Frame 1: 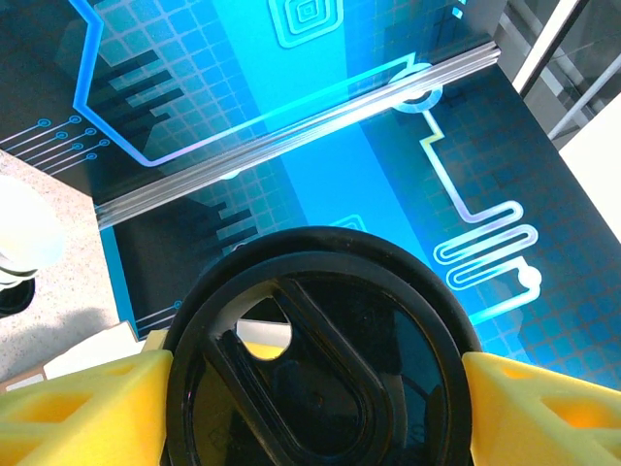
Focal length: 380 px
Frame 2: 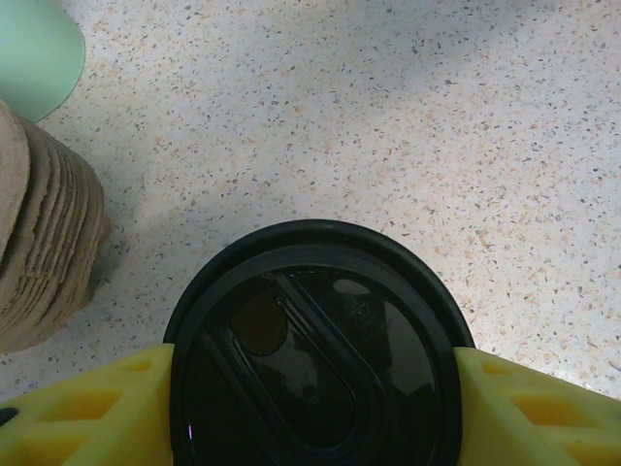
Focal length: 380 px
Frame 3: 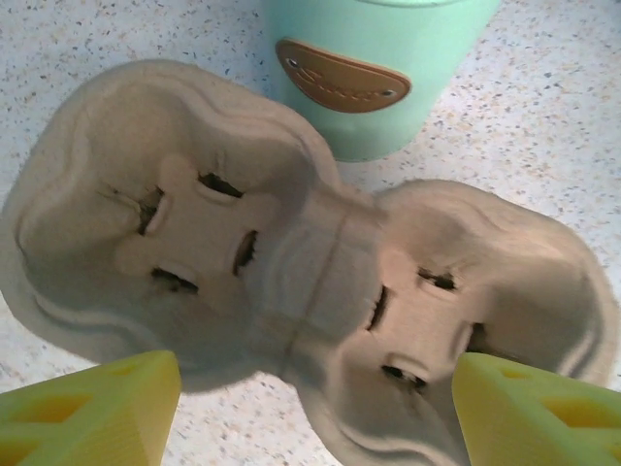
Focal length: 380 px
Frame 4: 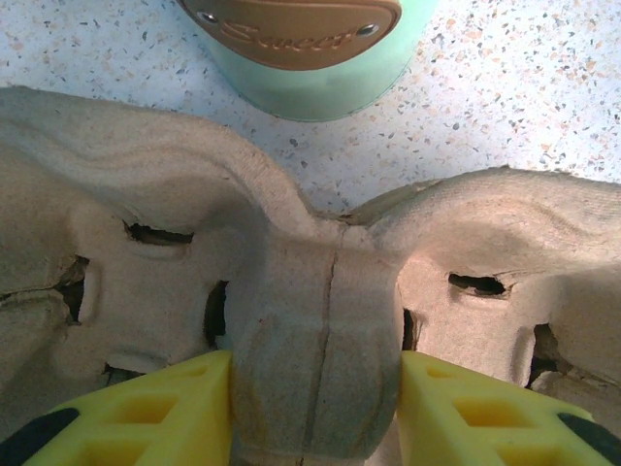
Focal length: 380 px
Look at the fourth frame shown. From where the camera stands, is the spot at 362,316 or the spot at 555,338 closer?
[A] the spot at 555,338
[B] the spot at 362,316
B

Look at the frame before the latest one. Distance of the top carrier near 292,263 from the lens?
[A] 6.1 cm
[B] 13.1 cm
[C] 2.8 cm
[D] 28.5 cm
B

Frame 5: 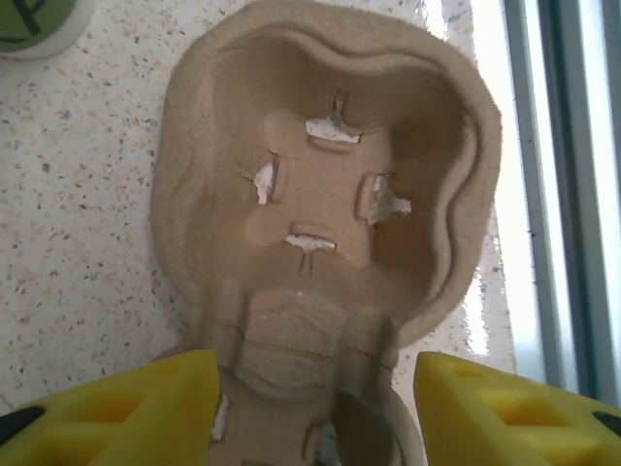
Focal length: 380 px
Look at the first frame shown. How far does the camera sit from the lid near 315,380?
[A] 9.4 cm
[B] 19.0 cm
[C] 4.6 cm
A

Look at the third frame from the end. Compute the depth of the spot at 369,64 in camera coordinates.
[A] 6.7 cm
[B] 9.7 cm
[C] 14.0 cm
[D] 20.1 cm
C

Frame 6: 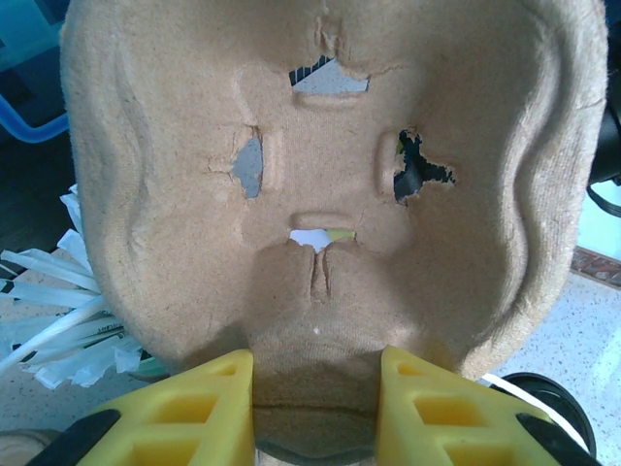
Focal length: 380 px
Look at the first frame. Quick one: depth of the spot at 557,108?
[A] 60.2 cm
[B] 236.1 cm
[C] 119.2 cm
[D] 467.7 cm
B

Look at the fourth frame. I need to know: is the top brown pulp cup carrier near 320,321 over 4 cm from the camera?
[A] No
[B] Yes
B

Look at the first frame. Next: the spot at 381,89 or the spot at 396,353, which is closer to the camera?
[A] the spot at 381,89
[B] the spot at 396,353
B

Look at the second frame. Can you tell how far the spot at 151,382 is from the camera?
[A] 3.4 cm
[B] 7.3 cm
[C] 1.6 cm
B

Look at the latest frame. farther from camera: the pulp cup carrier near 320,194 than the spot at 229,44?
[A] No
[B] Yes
B

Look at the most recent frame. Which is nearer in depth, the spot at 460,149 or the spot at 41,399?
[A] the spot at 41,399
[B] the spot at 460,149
B

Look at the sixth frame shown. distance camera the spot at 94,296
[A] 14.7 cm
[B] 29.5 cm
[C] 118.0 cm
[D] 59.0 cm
B

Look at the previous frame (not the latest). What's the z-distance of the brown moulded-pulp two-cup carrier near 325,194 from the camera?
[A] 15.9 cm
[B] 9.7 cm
A

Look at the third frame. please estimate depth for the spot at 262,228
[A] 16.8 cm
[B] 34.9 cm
A

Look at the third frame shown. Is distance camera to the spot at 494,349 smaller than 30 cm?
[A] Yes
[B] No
A

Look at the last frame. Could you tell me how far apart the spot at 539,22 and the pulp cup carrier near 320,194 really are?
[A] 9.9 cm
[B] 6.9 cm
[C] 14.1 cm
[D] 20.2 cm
B

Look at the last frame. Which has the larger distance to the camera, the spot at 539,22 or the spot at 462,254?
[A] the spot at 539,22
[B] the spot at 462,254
B

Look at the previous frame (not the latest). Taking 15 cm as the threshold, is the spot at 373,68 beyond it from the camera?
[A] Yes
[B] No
B

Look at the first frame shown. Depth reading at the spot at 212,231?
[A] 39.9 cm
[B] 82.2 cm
B

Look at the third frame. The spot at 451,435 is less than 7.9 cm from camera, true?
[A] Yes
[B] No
B

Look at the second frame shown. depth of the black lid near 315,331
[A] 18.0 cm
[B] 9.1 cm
B

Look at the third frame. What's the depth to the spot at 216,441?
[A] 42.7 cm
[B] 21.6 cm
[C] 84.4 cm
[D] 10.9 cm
B

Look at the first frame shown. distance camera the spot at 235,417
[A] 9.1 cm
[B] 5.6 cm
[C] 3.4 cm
A

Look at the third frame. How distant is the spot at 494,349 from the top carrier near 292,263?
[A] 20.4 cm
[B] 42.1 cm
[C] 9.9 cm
C

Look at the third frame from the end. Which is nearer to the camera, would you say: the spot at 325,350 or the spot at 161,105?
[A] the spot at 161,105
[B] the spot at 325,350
B

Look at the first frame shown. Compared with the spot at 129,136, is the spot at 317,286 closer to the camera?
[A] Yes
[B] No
A

